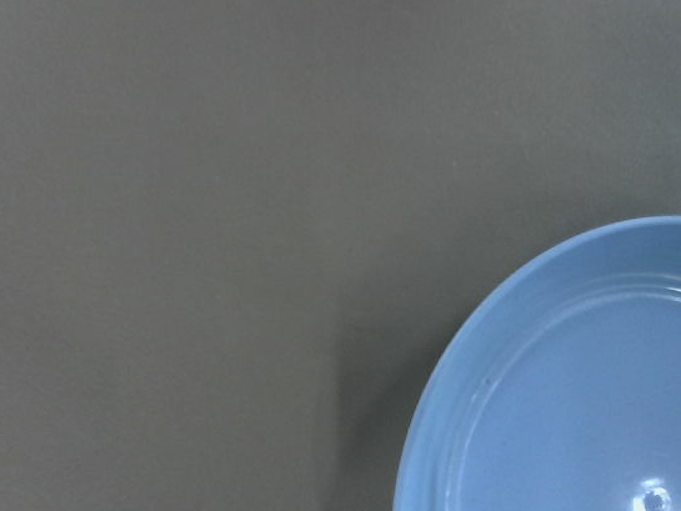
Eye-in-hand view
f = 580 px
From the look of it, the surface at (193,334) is 8.1 inches from the camera.
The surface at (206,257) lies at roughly 8.2 inches from the camera.
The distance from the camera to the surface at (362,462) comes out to 8.1 inches.
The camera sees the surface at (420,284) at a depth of 8.4 inches.
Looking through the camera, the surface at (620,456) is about 8.1 inches away.
